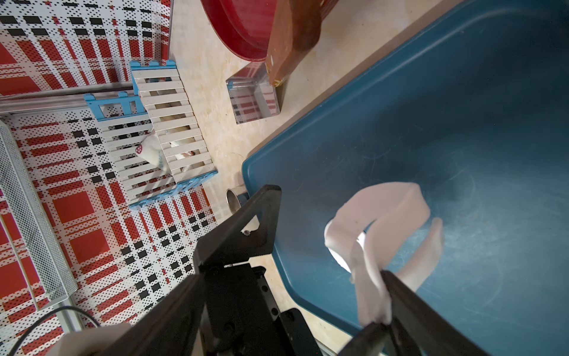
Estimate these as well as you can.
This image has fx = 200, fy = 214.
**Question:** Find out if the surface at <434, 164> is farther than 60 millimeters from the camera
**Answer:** Yes

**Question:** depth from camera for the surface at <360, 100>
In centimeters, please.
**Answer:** Somewhere near 17.0 centimeters.

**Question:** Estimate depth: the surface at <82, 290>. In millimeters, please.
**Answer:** I'd say 570 millimeters.

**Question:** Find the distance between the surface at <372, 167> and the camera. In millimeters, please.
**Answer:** Close to 178 millimeters.

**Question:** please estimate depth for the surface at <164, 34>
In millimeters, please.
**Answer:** Its depth is about 567 millimeters.

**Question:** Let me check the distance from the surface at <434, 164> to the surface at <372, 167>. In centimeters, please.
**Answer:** Just about 4.6 centimeters.

